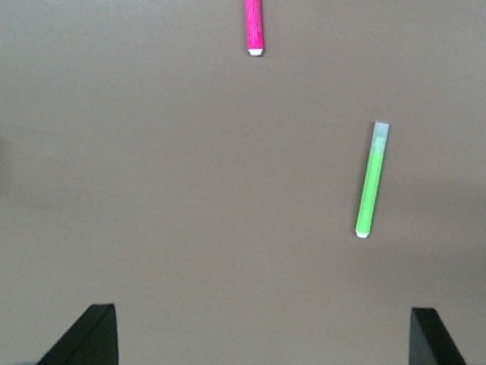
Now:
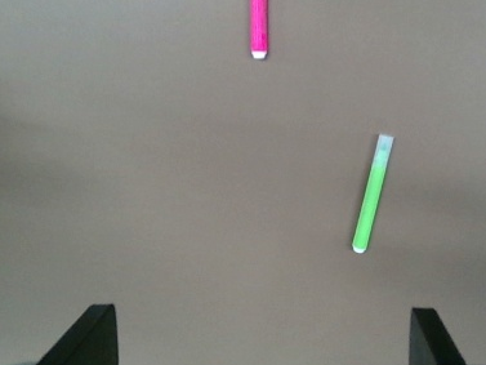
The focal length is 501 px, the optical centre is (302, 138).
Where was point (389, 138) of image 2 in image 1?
[385, 125]
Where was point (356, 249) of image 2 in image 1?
[359, 234]
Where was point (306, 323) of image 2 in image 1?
[314, 310]
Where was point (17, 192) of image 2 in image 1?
[29, 197]
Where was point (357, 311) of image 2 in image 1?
[363, 296]
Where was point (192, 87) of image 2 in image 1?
[193, 86]
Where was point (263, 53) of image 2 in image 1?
[260, 50]
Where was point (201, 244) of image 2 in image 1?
[209, 238]
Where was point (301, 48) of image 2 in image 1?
[295, 43]
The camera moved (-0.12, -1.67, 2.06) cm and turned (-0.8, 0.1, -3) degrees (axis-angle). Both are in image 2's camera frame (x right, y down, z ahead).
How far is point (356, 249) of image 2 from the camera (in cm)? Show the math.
Match in image 1: (359, 234)
Lens distortion: small
With the camera's turn undone = (359, 234) rotated by (0.8, -0.1, 3) degrees = (353, 230)
Disparity in y = 230 − 249 = -19 px
Pixels from centre = 230 − 138 = 92 px
Depth = (focal length × move down − pixels from centre × move ahead) ÷ disparity = (501 × (-1.67) − 92 × 2.06) ÷ (-19) = (-836.67 − 189.52) ÷ (-19) = -1026.19 ÷ (-19) = 54.0 cm
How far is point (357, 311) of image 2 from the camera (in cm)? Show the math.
Match in image 1: (363, 296)
Lens distortion: small
With the camera's turn undone = (363, 296) rotated by (0.8, -0.1, 3) degrees = (354, 291)
Disparity in y = 291 − 311 = -20 px
Pixels from centre = 291 − 138 = 153 px
Depth = (focal length × move down − pixels from centre × move ahead) ÷ disparity = (501 × (-1.67) − 153 × 2.06) ÷ (-20) = (-836.67 − 315.18) ÷ (-20) = -1151.85 ÷ (-20) = 57.6 cm
